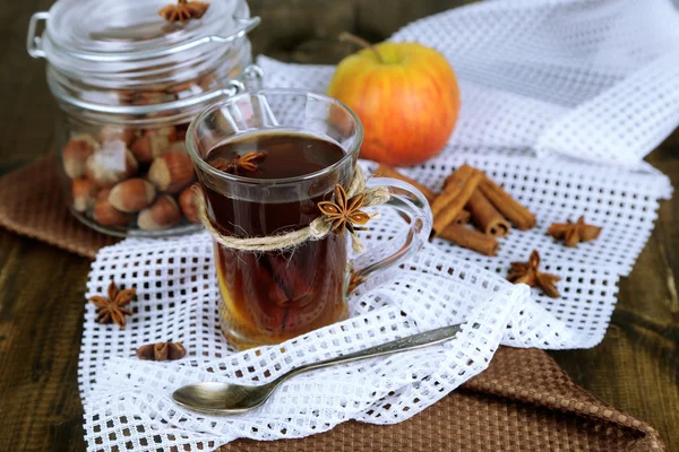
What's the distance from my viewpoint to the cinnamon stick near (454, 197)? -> I'd say 66.5 centimetres.
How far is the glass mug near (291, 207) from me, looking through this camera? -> About 52.7 centimetres from the camera.
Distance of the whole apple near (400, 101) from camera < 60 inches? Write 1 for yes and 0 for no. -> 1
